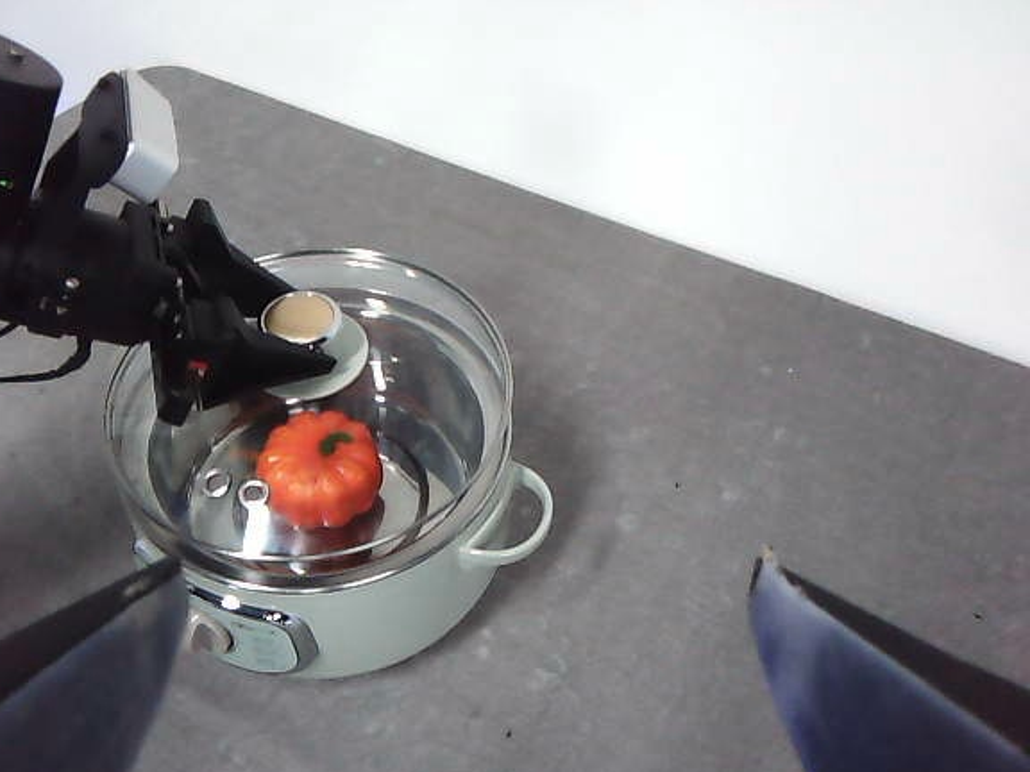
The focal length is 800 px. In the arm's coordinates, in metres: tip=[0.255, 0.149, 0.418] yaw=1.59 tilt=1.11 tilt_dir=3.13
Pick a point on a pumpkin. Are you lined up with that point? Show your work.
Pumpkin: at (319, 465)
Spot straight below the gripper: below the image
Offset right in the image ≈ -0.072 m
Offset up in the image ≈ 0.247 m
Image right, in the arm's axes = (cos(yaw), sin(yaw)) = (cos(1.59), sin(1.59)) = (-0.019, 1.000)
Image up, in the arm's axes = (-sin(yaw), cos(yaw)) = (-1.000, -0.019)
Move = offset right · image right + offset up · image up = -0.072 · (-0.019, 1.000) + 0.247 · (-1.000, -0.019) = (-0.246, -0.077) m
Target = tip + move = (0.255, 0.149) + (-0.246, -0.077) = (0.009, 0.072) m
Length of the move = √((-0.246)² + (-0.077)²) = 0.258 m
Lined up (within 0.02 m)? 0.258 ≥ 0.02, so no
